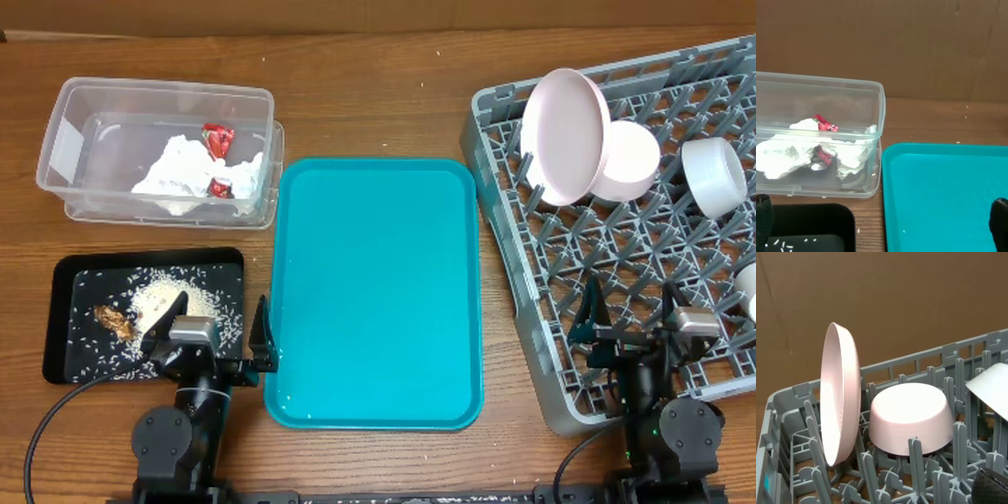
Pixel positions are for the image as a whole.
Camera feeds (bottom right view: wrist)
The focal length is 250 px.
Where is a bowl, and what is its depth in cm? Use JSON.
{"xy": [910, 417], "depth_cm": 29.6}
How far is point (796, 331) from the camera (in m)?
0.570
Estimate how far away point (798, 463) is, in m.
0.398
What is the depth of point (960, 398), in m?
0.445
